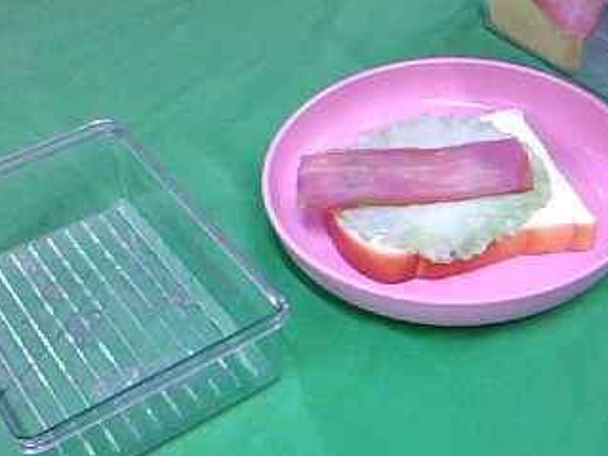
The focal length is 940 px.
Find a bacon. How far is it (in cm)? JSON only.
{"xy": [338, 178], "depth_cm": 50.6}
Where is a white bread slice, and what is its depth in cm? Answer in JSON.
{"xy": [563, 224], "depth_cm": 49.6}
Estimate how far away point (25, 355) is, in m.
0.48
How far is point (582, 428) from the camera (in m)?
0.44
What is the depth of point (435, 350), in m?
0.47
